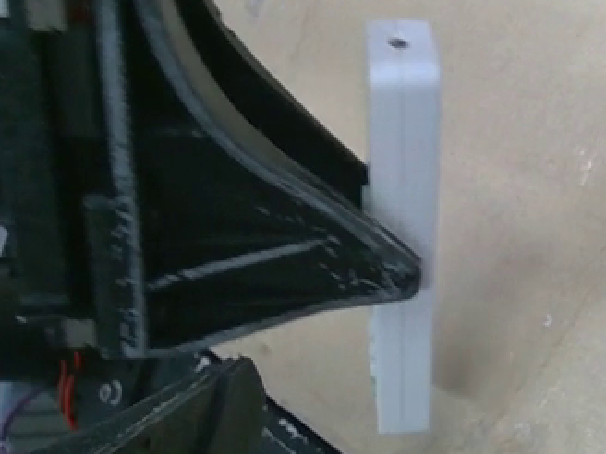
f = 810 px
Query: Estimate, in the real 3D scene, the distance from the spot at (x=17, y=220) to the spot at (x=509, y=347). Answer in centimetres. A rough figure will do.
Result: 18 cm
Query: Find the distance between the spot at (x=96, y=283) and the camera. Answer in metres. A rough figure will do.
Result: 0.20 m
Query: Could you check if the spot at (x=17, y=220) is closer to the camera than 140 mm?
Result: No
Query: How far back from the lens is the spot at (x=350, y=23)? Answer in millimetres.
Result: 391 mm
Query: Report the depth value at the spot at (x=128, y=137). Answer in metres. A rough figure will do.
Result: 0.18 m
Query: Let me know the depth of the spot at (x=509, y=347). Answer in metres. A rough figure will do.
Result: 0.30 m
